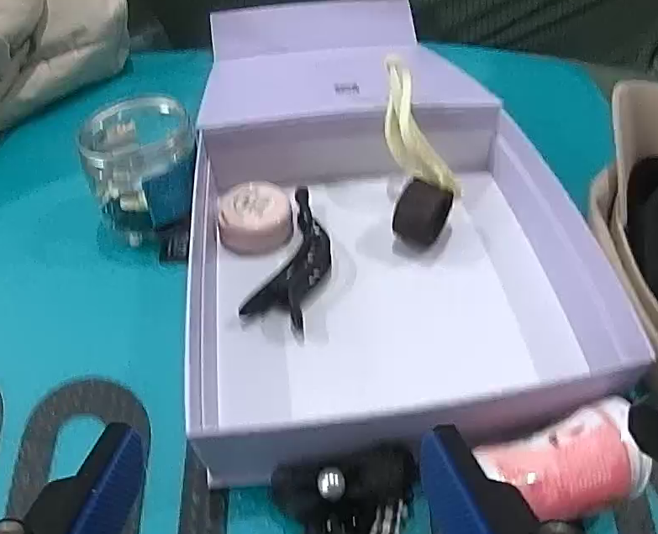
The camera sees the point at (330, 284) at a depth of 32.0 centimeters.
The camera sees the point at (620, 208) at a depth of 30.6 centimeters.
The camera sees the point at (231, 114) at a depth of 35.6 centimeters.
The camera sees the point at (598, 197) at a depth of 32.4 centimeters.
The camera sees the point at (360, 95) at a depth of 37.4 centimeters.
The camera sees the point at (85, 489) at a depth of 7.9 centimeters.
